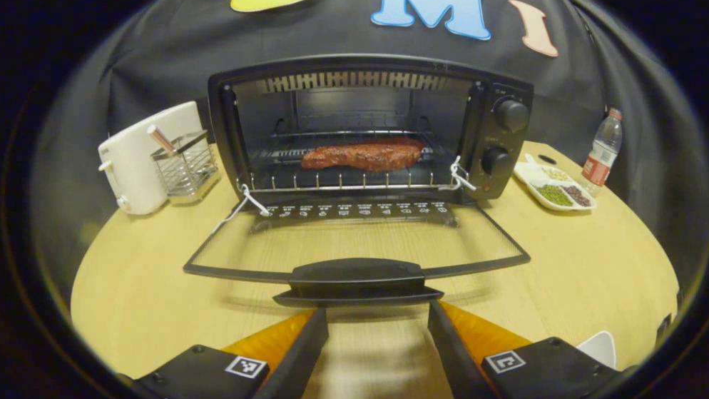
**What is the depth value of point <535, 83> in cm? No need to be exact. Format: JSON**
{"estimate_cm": 48}

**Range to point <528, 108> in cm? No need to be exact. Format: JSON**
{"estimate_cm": 18}

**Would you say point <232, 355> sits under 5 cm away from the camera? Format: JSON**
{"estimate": false}

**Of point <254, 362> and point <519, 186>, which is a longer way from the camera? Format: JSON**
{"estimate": "point <519, 186>"}

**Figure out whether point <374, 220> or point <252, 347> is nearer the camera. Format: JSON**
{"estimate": "point <252, 347>"}

